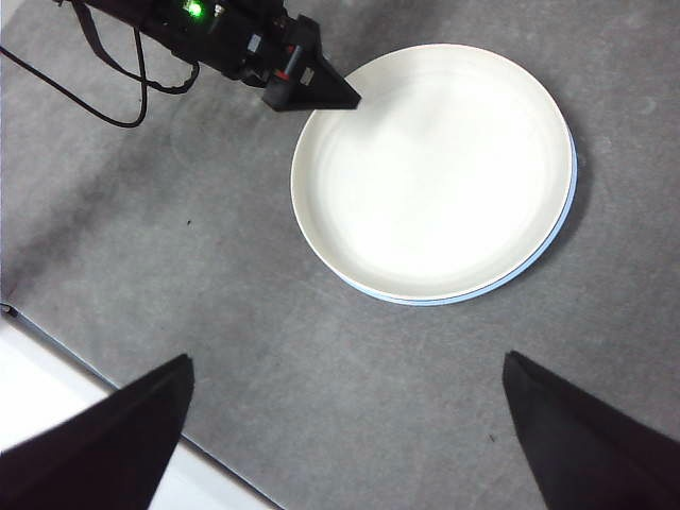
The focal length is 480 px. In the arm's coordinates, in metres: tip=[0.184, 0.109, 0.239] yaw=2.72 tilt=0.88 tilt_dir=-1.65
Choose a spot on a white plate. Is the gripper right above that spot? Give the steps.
White plate: pixel (435, 170)
Spot straight below the gripper: (472, 436)
Gap right in the image ≈ -0.007 m
Gap up in the image ≈ 0.194 m
Image right, in the arm's axes = (cos(yaw), sin(yaw)) = (cos(2.72), sin(2.72)) = (-0.912, 0.409)
Image up, in the arm's axes = (-sin(yaw), cos(yaw)) = (-0.409, -0.912)
Move = gap right × image right + gap up × image up = -0.007 × (-0.912, 0.409) + 0.194 × (-0.409, -0.912) = (-0.073, -0.180) m
Target = tip + move = (0.184, 0.109) + (-0.073, -0.180) = (0.111, -0.071) m
Distance to move = √((-0.073)² + (-0.180)²) = 0.194 m
Lined up (within 0.02 m)? 0.194 ≥ 0.02, so no
